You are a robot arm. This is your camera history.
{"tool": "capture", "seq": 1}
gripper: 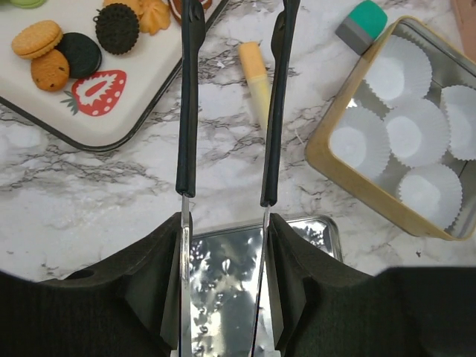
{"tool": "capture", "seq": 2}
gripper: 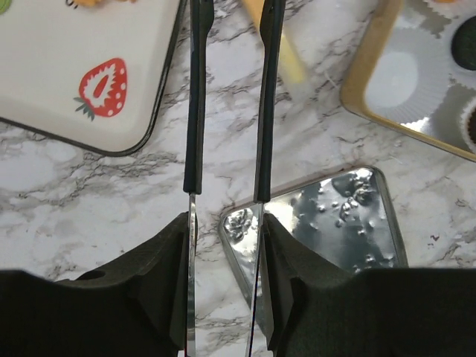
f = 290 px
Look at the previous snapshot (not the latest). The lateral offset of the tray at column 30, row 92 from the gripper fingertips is 20.5 cm left.
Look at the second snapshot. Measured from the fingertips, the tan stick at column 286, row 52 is 18.2 cm away.
